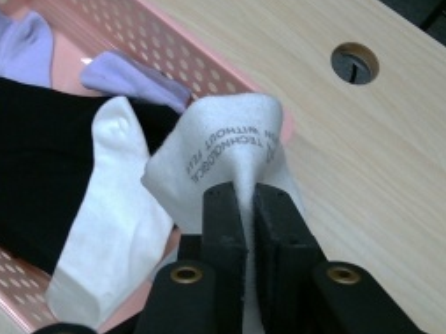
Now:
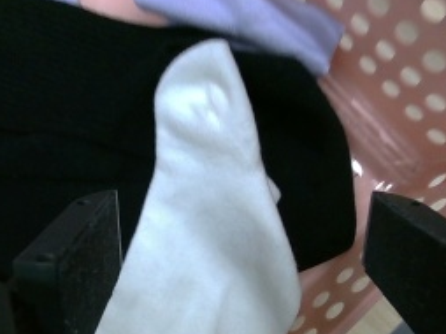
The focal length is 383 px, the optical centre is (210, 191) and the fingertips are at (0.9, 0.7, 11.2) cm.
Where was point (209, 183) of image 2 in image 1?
[123, 170]
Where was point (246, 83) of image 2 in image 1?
[137, 115]
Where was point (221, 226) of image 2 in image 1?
[130, 194]
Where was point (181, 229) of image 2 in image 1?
[109, 198]
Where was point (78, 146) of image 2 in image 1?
[50, 155]
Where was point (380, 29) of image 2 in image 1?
[204, 88]
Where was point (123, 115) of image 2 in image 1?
[75, 137]
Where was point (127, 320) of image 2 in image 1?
[78, 253]
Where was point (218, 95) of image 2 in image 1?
[123, 122]
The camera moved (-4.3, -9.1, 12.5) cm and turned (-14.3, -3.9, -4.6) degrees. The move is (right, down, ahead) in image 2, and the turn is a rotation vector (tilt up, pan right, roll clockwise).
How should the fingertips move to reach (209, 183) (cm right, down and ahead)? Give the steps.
Same point in image 1: (123, 170)
Lens distortion: small
Without the rotation = (123, 170) rotated by (14.3, 3.9, 4.6) degrees = (153, 65)
Parallax in y = 65 - 183 = -118 px
Pixels from centre = 65 - 191 = -126 px
Depth = (focal length * move down - pixels from centre * move ahead) / parallax = (383 * (-9.1) - (-126) * 12.5) / (-118) = (-3485.3 - (-1575)) / (-118) = -1910.3 / (-118) = 16.2 cm
Right of the camera = (x - centre x) * depth / focal length = (209 - 210) * 16.2 / 383 = 0.0 cm
Down from the camera = (y - centre y) * depth / focal length = (183 - 191) * 16.2 / 383 = -0.3 cm
Offset = (right, down, depth) - fingertips = (0.0, -0.3, 16.2) - (0.9, 0.7, 11.2) = (-0.9, -1.0, 5.0) cm
Between the fingers? no
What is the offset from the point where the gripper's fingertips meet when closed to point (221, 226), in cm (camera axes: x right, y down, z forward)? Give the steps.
Same point in image 1: (130, 194)
Lens distortion: small
Without the rotation = (130, 194) rotated by (14.3, 3.9, 4.6) degrees = (159, 92)
Parallax in y = 92 - 226 = -134 px
Pixels from centre = 92 - 191 = -99 px
Depth = (focal length * move down - pixels from centre * move ahead) / parallax = (383 * (-9.1) - (-99) * 12.5) / (-134) = (-3485.3 - (-1237.5)) / (-134) = -2247.8 / (-134) = 16.8 cm
Right of the camera = (x - centre x) * depth / focal length = (221 - 210) * 16.8 / 383 = 0.5 cm
Down from the camera = (y - centre y) * depth / focal length = (226 - 191) * 16.8 / 383 = 1.5 cm
Offset = (right, down, depth) - fingertips = (0.5, 1.5, 16.8) - (0.9, 0.7, 11.2) = (-0.4, 0.8, 5.6) cm
Between the fingers? no
